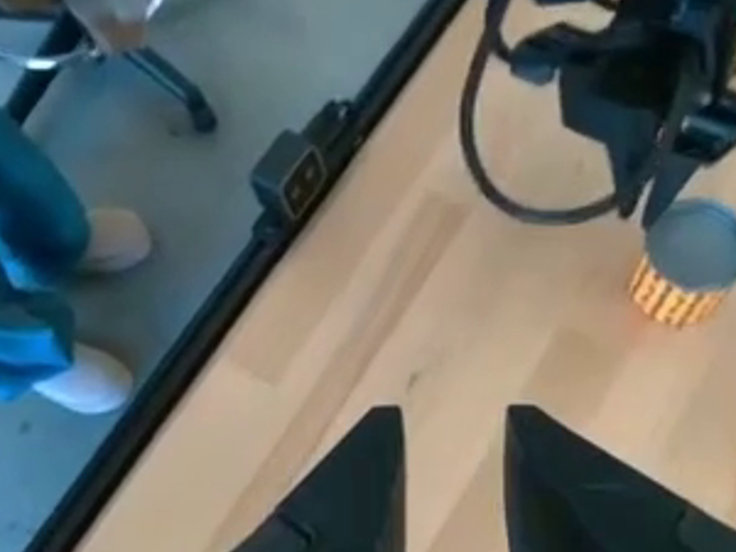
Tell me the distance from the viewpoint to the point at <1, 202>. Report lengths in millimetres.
1152 mm

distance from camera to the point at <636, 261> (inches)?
21.4 in

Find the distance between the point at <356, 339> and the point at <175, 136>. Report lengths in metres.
1.133 m

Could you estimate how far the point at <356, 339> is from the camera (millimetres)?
540 mm

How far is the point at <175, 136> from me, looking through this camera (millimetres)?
1563 mm

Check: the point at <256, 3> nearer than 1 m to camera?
no

